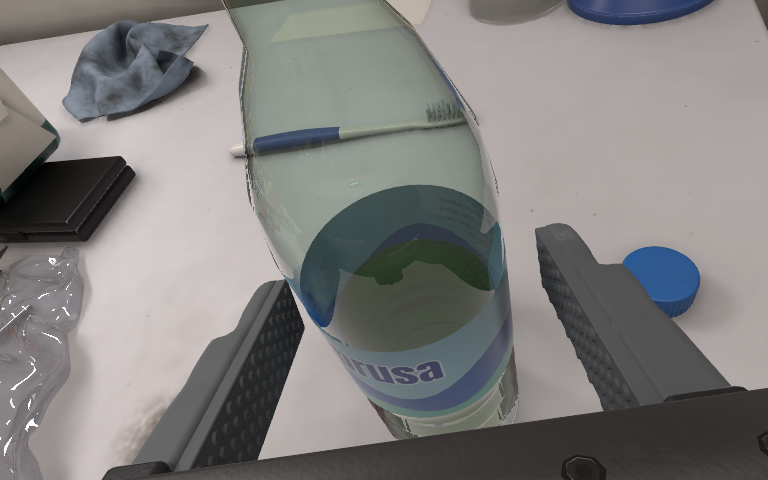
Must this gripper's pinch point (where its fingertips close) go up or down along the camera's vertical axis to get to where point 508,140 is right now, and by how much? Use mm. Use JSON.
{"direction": "up", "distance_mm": 78}

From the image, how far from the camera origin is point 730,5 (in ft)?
1.131

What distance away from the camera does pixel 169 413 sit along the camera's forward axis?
0.103 meters

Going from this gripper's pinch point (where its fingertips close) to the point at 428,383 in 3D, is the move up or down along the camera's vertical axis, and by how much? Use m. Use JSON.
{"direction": "down", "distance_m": 0.025}

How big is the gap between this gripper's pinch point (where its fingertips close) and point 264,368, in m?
0.053

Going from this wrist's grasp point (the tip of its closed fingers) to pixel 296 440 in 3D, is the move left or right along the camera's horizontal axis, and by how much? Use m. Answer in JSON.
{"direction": "left", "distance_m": 0.049}

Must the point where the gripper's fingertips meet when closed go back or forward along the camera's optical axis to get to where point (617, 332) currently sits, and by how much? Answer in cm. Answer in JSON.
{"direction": "back", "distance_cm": 6.1}

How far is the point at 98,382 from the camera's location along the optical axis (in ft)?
0.865

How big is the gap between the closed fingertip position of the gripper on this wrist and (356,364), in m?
0.037

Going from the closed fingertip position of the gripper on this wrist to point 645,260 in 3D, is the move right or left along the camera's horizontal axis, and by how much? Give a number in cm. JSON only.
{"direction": "right", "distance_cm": 10.8}

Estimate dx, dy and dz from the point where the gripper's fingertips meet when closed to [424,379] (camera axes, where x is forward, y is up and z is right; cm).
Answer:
(-2.9, -2.3, 0.1)

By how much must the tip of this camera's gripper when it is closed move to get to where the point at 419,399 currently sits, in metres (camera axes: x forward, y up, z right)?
(-0.019, -0.032, 0.001)

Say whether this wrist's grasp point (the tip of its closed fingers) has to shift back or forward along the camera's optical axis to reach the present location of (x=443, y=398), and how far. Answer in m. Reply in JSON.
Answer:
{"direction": "back", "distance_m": 0.019}

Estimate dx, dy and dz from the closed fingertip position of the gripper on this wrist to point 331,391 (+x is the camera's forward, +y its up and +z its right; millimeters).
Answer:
(73, -59, -34)

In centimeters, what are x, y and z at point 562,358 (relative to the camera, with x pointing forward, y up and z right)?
(20.7, -5.2, 7.8)

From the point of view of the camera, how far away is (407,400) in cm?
13.4

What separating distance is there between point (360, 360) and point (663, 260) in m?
0.159

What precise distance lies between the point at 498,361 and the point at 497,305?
0.084 ft

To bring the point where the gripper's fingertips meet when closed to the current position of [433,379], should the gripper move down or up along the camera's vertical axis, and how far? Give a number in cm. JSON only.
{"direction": "down", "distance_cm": 2.3}
